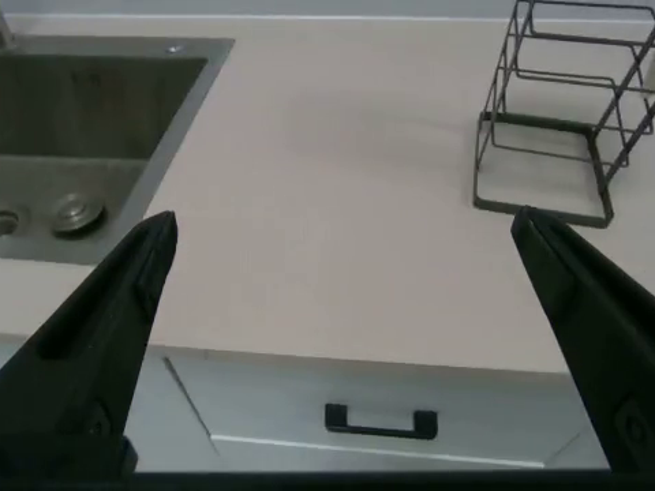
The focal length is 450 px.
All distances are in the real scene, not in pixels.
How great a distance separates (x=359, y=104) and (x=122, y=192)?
403mm

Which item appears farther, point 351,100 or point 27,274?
point 351,100

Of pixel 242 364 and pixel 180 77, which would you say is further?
pixel 180 77

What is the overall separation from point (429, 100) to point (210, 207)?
0.977ft

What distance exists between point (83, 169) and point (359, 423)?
1.992ft

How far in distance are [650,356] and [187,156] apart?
1.506 ft

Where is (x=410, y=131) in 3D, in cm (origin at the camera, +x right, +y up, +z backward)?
(9.1, 12.5, -50.0)

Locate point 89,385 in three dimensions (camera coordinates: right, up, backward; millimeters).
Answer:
(-40, -24, -75)

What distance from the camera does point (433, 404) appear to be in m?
0.393

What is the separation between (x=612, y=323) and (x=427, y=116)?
467mm

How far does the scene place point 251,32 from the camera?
26.89 inches

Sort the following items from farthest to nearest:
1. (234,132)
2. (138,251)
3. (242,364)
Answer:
(234,132) > (242,364) > (138,251)

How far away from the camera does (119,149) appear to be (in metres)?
0.728

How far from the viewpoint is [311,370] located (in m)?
0.323

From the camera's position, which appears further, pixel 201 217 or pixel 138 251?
pixel 201 217

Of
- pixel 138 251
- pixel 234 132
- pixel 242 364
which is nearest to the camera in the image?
pixel 138 251

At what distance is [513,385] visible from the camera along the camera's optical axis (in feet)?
1.042

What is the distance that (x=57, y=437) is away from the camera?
0.065 meters

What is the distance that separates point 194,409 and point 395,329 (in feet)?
0.780

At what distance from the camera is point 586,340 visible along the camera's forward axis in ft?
0.318

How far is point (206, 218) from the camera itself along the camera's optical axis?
0.411 metres

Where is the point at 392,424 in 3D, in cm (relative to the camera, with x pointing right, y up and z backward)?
(6.2, -17.1, -42.7)

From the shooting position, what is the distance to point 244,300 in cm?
34.9
